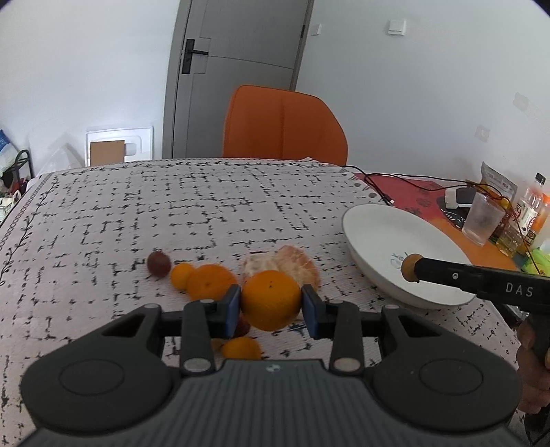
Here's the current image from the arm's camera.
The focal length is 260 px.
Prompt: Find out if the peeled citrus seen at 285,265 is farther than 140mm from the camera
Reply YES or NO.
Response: YES

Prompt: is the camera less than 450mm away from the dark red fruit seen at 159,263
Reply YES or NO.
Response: YES

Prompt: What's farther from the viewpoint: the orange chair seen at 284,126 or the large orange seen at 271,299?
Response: The orange chair lies farther out.

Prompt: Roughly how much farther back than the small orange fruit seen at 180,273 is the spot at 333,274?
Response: Roughly 64mm.

